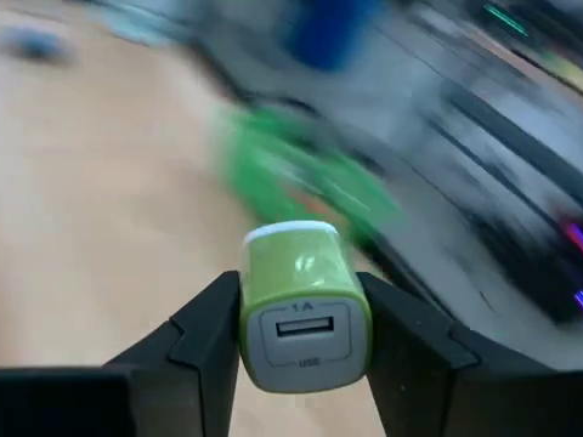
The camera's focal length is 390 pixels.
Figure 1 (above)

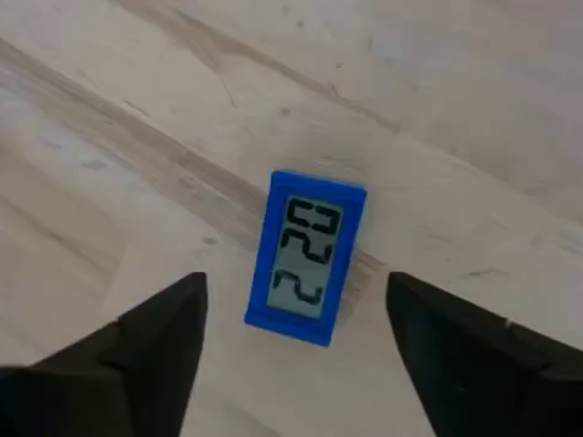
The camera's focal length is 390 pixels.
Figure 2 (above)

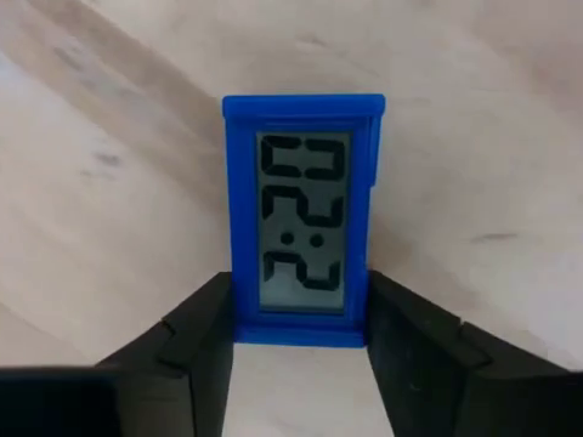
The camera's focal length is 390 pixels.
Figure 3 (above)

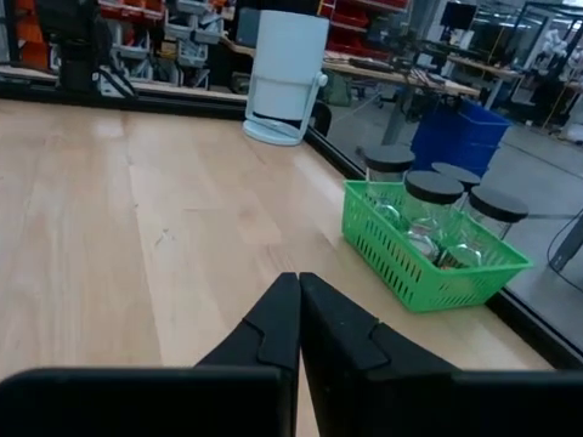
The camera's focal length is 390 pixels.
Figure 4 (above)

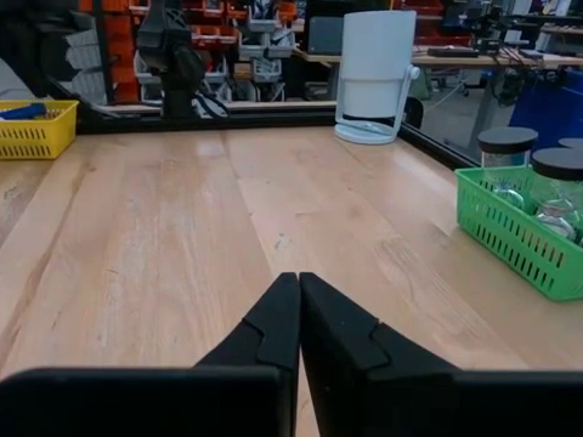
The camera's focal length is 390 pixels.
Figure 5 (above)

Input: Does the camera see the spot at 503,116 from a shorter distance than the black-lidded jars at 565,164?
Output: No
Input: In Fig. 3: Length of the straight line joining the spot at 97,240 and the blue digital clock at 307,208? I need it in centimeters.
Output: Approx. 6.4 cm
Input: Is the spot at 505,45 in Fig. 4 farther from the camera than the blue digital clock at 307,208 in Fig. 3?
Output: Yes
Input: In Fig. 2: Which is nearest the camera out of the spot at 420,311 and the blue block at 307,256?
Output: The spot at 420,311
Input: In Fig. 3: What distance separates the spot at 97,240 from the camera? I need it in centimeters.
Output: Approx. 11.2 cm
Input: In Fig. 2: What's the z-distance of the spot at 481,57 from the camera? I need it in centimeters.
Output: Approx. 14.2 cm
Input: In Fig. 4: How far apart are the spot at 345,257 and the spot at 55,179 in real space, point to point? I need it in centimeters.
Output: Approx. 30.7 cm
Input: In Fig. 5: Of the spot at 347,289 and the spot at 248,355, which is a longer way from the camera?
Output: The spot at 347,289
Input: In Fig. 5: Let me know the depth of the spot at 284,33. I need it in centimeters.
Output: Approx. 204.6 cm
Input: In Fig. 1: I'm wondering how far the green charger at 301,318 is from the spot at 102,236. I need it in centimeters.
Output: Approx. 24.7 cm
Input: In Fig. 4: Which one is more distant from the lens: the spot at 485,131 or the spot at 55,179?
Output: The spot at 485,131
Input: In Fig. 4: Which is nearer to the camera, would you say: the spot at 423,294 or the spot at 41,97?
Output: The spot at 423,294
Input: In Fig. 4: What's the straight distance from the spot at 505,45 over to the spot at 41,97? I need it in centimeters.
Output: Approx. 519.8 cm
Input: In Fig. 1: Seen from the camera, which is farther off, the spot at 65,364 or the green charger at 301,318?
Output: The spot at 65,364
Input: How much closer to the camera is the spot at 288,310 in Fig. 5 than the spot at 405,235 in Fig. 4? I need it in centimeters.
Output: 27.7 cm
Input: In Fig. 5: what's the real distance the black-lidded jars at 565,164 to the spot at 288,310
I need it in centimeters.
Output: Approx. 31.2 cm
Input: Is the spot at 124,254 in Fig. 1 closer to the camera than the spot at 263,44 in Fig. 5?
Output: Yes
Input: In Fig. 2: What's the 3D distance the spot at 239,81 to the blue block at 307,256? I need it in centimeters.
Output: Approx. 7.5 cm
